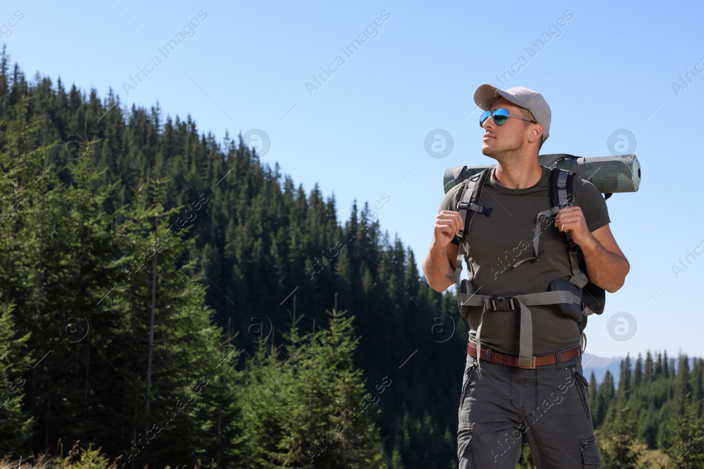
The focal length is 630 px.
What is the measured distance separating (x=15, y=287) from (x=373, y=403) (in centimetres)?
1353

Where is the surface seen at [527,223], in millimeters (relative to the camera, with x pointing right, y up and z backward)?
(921, 59, -3328)

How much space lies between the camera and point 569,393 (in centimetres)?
321

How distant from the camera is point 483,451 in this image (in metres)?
3.20

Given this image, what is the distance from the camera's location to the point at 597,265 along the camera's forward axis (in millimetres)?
3264

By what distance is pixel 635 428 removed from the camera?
40.2m

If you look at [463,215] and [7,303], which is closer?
[463,215]

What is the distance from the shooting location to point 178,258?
23442 mm

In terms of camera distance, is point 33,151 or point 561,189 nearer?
point 561,189

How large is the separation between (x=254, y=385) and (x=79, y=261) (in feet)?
37.5

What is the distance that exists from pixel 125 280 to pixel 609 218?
20896 millimetres

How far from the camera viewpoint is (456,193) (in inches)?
144

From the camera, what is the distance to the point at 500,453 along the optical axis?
320 centimetres

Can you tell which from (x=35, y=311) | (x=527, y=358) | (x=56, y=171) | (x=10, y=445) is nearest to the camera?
(x=527, y=358)

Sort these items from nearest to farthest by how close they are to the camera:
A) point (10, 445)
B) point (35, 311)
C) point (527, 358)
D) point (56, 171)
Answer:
point (527, 358) → point (10, 445) → point (35, 311) → point (56, 171)

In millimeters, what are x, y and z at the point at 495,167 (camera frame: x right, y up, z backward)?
(831, 389, -3658)

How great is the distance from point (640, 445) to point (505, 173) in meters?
45.9

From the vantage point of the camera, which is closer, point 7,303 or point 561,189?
point 561,189

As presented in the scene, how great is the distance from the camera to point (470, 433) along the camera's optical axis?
3262 millimetres

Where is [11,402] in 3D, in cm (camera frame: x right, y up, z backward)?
(-836, -413, -1549)

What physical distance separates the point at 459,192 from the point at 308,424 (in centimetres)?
2043

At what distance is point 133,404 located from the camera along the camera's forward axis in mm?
19697

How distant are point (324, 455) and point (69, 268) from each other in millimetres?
11291
